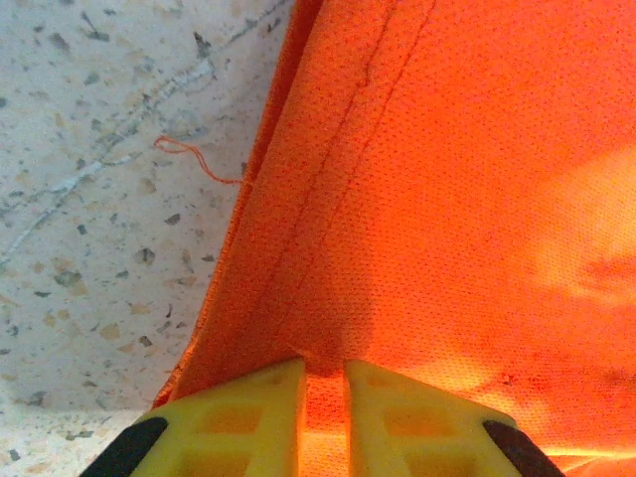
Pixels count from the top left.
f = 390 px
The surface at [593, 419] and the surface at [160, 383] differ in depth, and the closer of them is the surface at [160, 383].
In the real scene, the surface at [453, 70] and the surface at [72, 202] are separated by 83 millimeters, point to point.
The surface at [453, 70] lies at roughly 86 millimeters from the camera.
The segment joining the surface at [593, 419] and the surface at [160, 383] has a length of 154 millimeters.
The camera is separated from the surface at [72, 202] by 68 millimeters.
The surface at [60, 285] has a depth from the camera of 72 millimeters.
